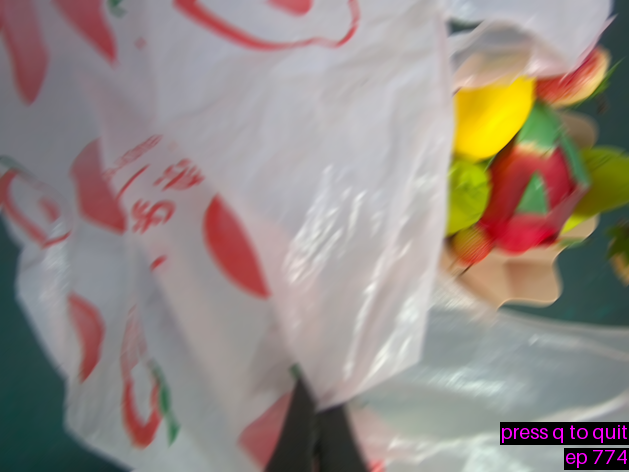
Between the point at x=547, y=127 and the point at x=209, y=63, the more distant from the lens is the point at x=547, y=127.
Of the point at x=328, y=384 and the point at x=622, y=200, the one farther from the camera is the point at x=622, y=200.
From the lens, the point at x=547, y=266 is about 31.3 cm away.
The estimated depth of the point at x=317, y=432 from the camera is 7.1 cm.
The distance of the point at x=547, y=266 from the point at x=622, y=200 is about 9.0 cm.
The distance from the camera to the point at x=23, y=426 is 20.8 cm.
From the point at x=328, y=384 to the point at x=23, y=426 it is 28.7 cm.
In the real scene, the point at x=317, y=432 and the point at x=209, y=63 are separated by 10.3 cm, point to point.
